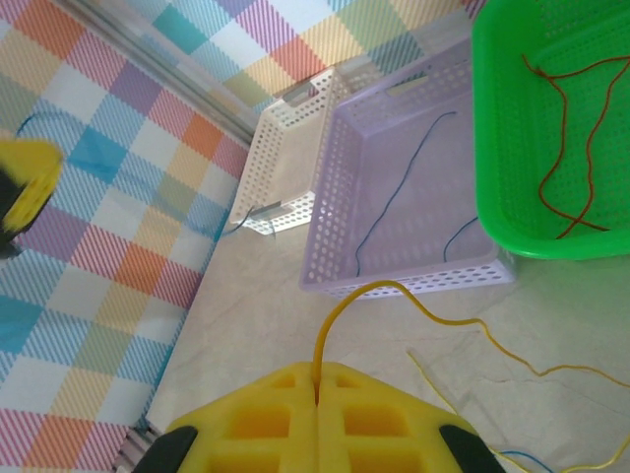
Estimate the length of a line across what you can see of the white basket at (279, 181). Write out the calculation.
Actual size ~ 32.0 cm
Edge pixels: (264, 234), (313, 78)
Size in pixels = sqrt((313 - 264)**2 + (234 - 78)**2) = 164 px
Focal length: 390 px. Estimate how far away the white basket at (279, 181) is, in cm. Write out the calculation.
Distance = focal length * actual size / size in pixels = 390 * 32.0 / 164 = 76.1 cm
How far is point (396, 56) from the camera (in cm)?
66.1
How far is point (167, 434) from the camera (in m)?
0.063
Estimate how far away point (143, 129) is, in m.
0.843
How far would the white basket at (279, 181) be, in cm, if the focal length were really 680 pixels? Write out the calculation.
Distance = focal length * actual size / size in pixels = 680 * 32.0 / 164 = 132.7 cm
